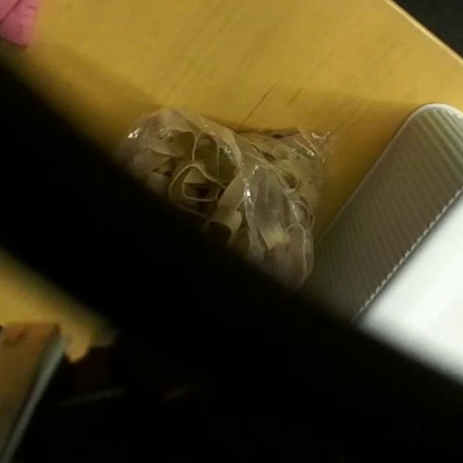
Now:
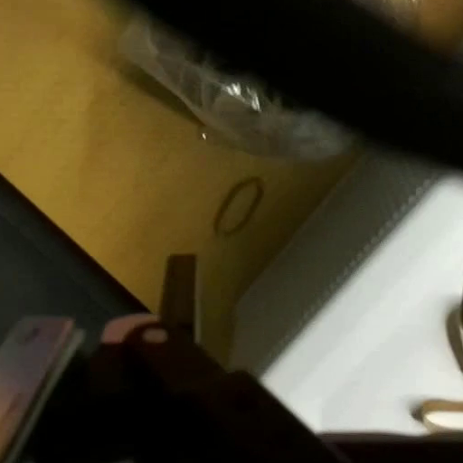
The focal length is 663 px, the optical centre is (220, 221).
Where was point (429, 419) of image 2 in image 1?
out of view
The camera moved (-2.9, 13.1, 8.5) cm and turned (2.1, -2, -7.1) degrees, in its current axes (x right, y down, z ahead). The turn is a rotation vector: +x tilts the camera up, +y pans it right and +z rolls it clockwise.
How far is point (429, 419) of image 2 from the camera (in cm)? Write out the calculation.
In image 1: out of view, so can't triangulate
Depth by eye ~ 41.4 cm
